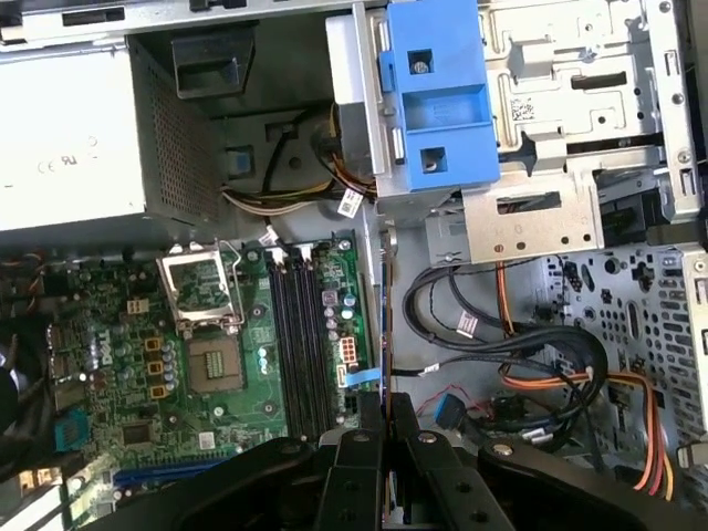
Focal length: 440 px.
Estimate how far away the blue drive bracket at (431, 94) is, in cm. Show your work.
True size ≈ 3.9 cm
Opposite edges: (398, 99), (486, 87)
Size in pixels = √((486 − 398)² + (99 − 87)²) = 89 px
Depth = focal length × true size ÷ size in pixels = 440 × 3.9 ÷ 89 = 19.3 cm
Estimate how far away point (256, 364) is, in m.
0.337
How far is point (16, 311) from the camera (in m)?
0.290
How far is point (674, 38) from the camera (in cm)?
19.0
